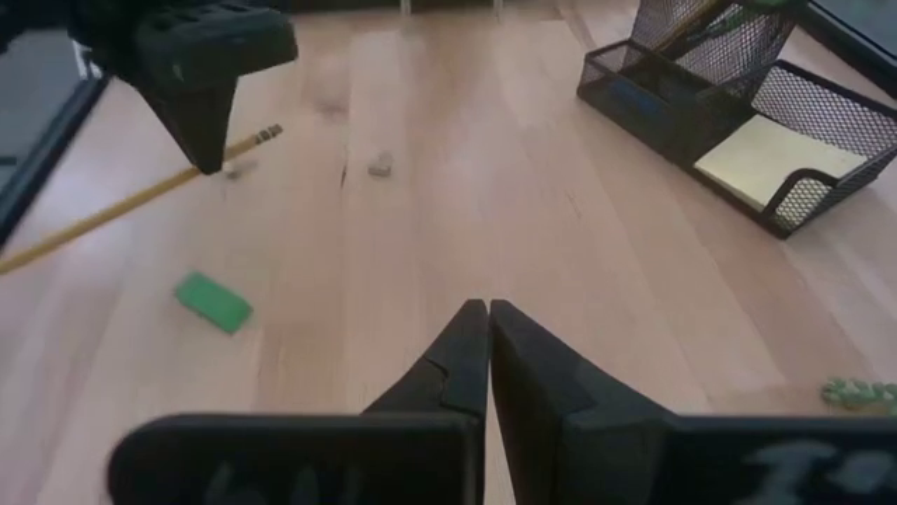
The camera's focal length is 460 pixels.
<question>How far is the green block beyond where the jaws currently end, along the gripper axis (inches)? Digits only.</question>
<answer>6.0</answer>
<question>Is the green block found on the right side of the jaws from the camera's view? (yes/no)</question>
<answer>No</answer>
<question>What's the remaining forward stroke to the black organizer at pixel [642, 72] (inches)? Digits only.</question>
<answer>12.9</answer>
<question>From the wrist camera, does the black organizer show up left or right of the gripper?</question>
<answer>right</answer>
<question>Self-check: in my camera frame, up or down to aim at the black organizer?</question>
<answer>up</answer>
